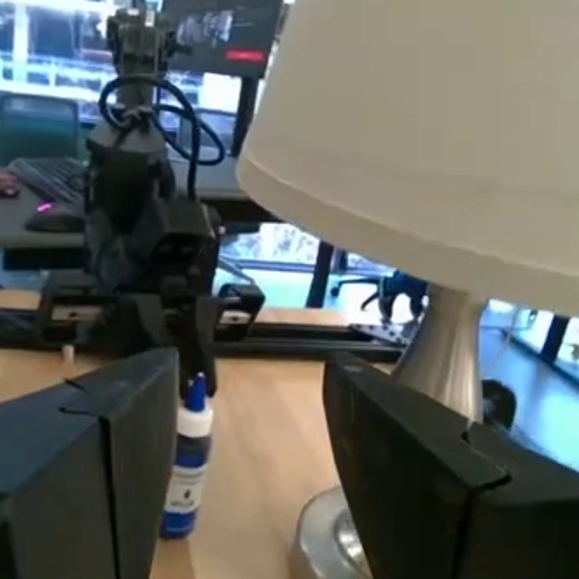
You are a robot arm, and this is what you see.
Q1. Based on this camera view, which vertical direction (down or up) increases the gripper's clearance from the bottle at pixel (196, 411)?
A1. up

Q2. Is the gripper located right or left of the bottle in the camera view?
A2. right

